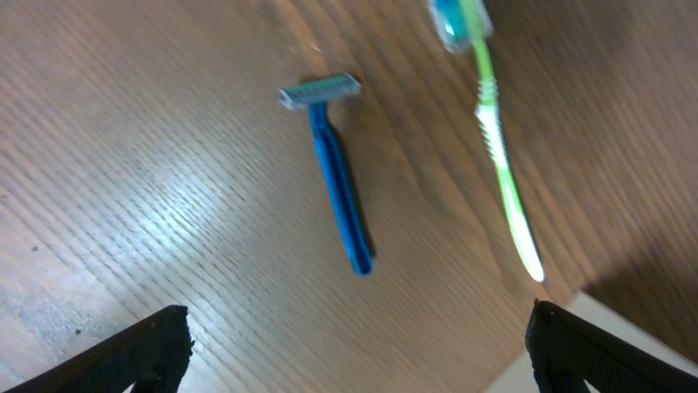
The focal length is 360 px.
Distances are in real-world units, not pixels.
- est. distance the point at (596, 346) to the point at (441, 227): 15.3cm
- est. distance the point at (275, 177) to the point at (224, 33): 8.1cm
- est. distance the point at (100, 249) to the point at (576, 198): 29.4cm
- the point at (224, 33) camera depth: 18.7cm
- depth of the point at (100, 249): 20.4cm
